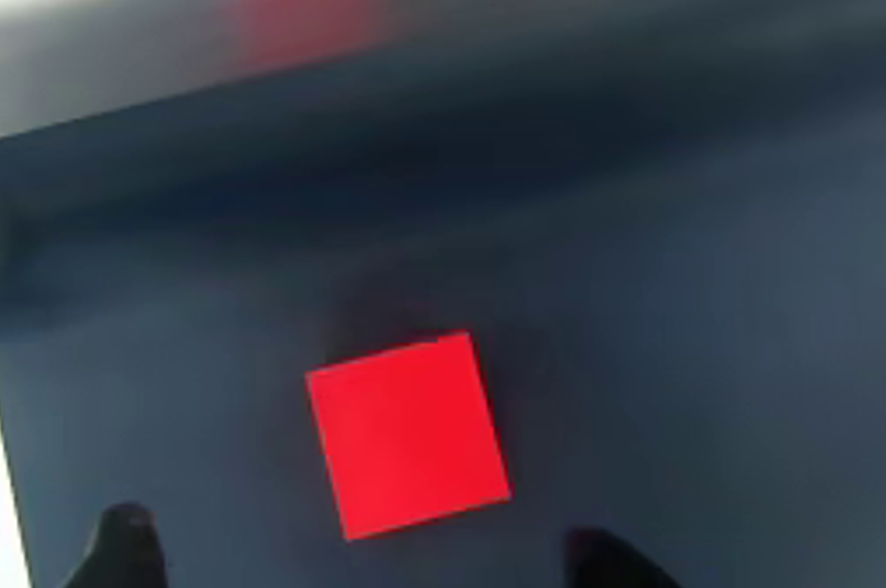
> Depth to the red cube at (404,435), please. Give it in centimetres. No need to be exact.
15
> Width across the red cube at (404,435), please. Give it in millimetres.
31
